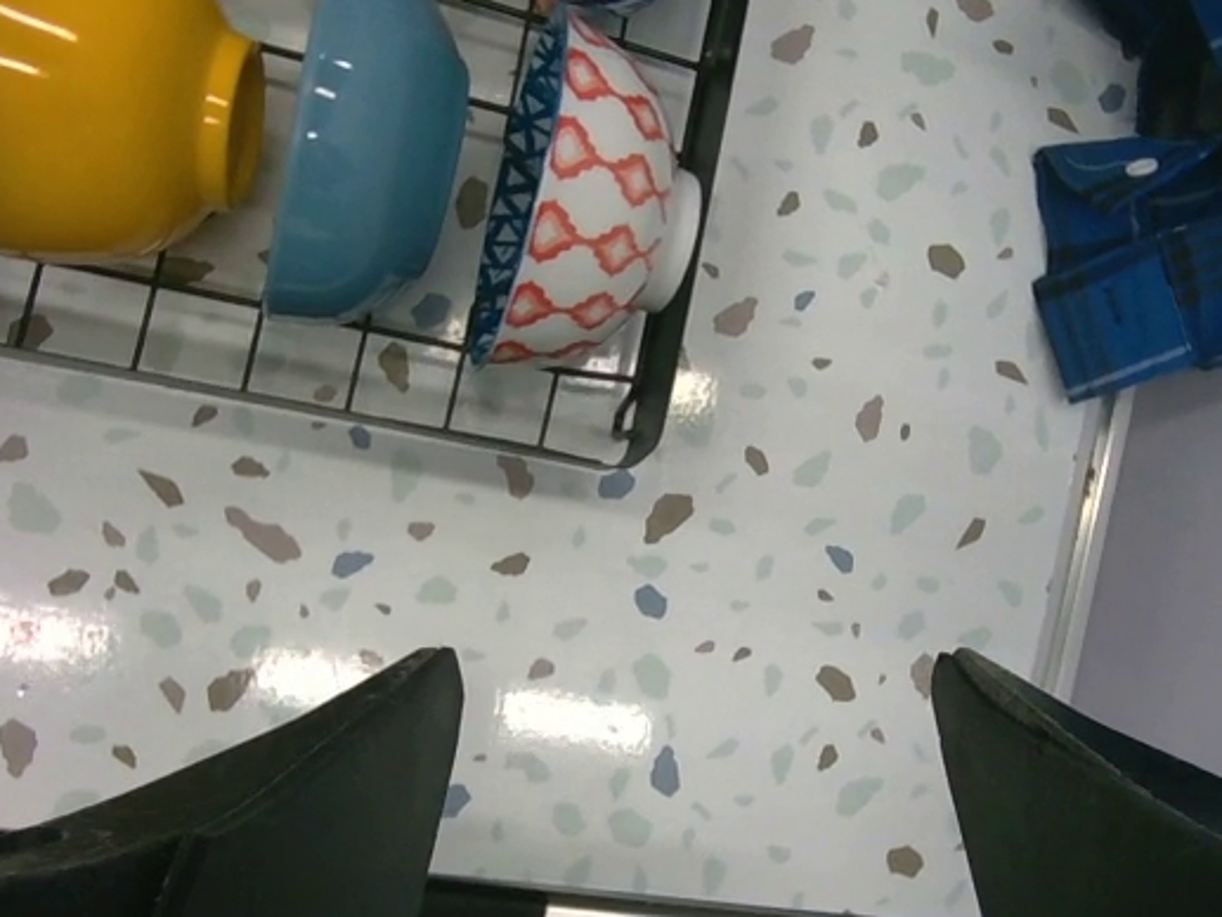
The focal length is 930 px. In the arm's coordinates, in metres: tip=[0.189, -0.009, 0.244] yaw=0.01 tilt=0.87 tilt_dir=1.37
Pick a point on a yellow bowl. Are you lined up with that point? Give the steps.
Yellow bowl: at (98, 83)
Spot straight below the gripper: (560, 569)
Offset right in the picture ≈ -0.129 m
Offset up in the picture ≈ 0.135 m
Picture right, in the arm's axes = (cos(yaw), sin(yaw)) = (cos(0.01), sin(0.01)) = (1.000, 0.010)
Picture up, in the arm's axes = (-sin(yaw), cos(yaw)) = (-0.010, 1.000)
Move = offset right · picture right + offset up · picture up = -0.129 · (1.000, 0.010) + 0.135 · (-0.010, 1.000) = (-0.130, 0.134) m
Goal = tip + move = (0.189, -0.009) + (-0.130, 0.134) = (0.059, 0.125) m
Length of the move = √((-0.130)² + 0.134²) = 0.187 m
Lined up (within 0.02 m)? 0.187 ≥ 0.02, so no
